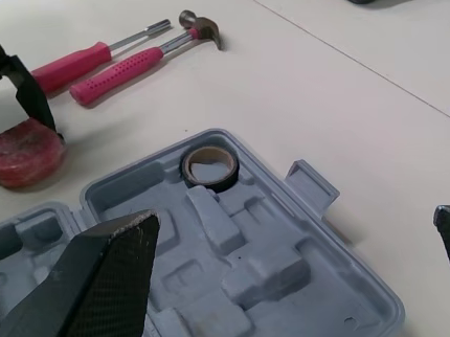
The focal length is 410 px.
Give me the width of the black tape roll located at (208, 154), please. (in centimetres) It measures about 4.1 centimetres.
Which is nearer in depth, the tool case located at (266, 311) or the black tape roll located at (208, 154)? I'd say the tool case.
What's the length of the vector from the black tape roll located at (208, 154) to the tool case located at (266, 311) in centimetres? Roughly 13.3 centimetres.
